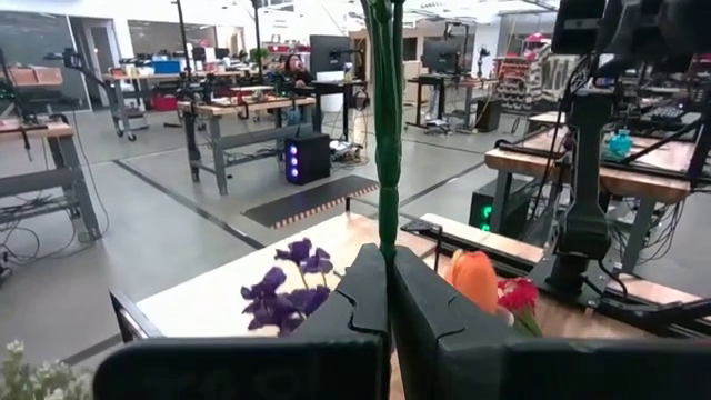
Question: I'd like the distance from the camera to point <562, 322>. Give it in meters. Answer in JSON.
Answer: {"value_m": 0.622}

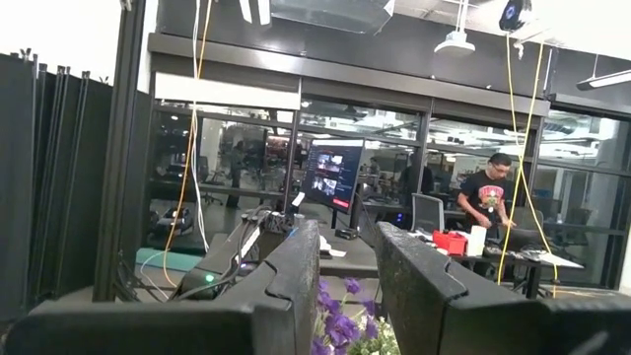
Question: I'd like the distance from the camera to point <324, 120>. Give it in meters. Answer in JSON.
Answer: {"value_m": 3.613}

